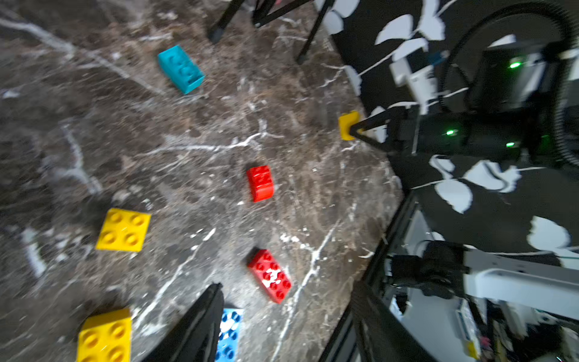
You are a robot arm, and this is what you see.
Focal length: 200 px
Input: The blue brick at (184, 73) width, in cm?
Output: Around 3.7 centimetres, I'd say.
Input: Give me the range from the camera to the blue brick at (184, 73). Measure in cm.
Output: 26.9 centimetres from the camera.
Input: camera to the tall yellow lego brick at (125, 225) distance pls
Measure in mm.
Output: Approximately 182 millimetres.
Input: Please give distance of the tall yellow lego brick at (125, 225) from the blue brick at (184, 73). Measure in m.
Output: About 0.190 metres, straight-line.
